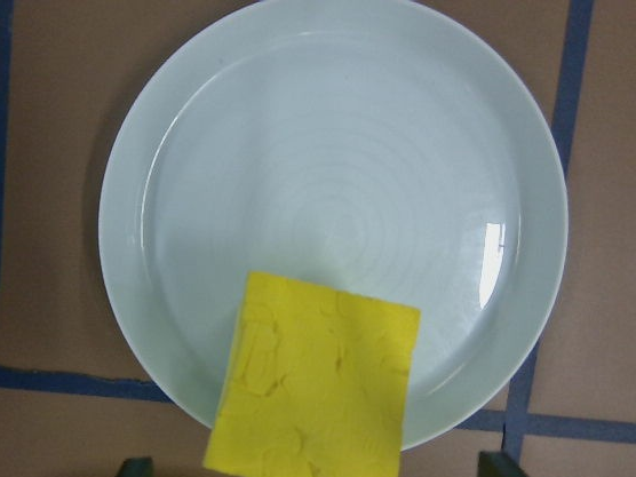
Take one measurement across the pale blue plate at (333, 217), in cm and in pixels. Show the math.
Physical size ≈ 18.7 cm
Edge pixels: (103, 190), (565, 241)
Size in the image = sqrt((565 - 103)^2 + (241 - 190)^2) = 465 px
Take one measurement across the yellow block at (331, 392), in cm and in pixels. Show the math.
Physical size ≈ 5.6 cm
Edge pixels: (229, 369), (403, 409)
Size in the image = sqrt((403 - 229)^2 + (409 - 369)^2) = 179 px
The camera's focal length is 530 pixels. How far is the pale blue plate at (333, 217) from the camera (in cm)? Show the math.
Depth = focal length * physical size / size in the image = 530 * 18.7 / 465 = 21.3 cm
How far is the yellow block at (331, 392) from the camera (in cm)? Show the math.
Depth = focal length * physical size / size in the image = 530 * 5.6 / 179 = 16.6 cm
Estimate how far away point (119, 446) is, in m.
0.237
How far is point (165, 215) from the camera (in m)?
0.222
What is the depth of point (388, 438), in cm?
16.5
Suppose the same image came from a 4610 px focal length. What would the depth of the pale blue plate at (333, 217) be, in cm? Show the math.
Depth = focal length * physical size / size in the image = 4610 * 18.7 / 465 = 185.4 cm
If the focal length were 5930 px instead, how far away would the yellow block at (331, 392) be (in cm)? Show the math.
Depth = focal length * physical size / size in the image = 5930 * 5.6 / 179 = 185.5 cm
